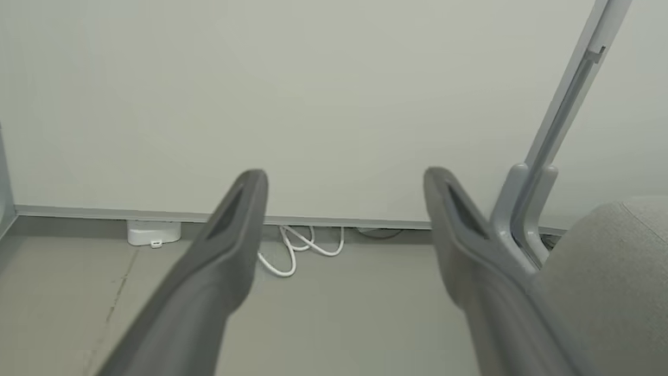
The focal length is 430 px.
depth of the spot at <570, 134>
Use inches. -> Approx. 33.6 inches
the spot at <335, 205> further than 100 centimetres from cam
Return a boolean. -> False
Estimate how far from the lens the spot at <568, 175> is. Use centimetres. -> Approx. 91.8 centimetres
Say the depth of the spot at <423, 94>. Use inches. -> Approx. 29.3 inches
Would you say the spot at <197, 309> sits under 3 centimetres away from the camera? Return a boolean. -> False
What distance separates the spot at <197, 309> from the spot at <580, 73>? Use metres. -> Approx. 0.896 metres
